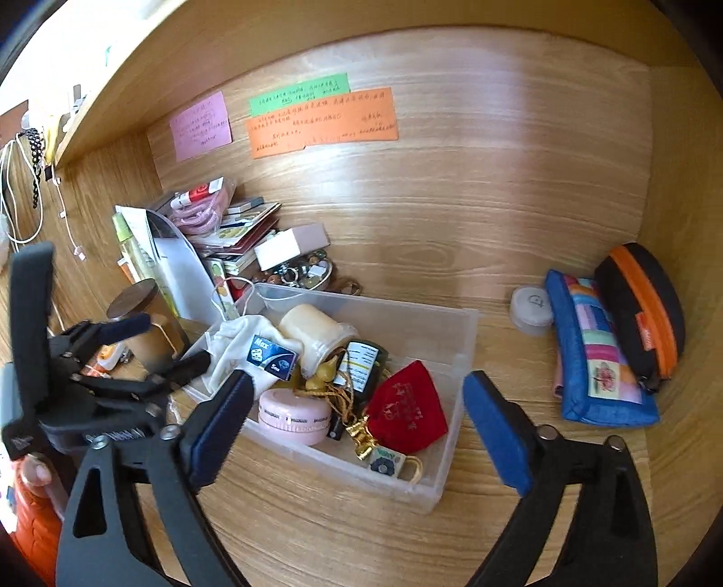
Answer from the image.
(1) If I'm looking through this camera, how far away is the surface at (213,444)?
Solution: 2.7 in
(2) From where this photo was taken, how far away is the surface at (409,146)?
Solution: 10.8 in
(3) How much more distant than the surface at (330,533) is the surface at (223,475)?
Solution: 1.8 in
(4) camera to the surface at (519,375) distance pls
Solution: 9.9 in
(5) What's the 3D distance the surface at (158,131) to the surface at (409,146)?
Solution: 17.8 in
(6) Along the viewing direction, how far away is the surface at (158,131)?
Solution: 13.5 in
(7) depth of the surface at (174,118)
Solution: 12.7 in
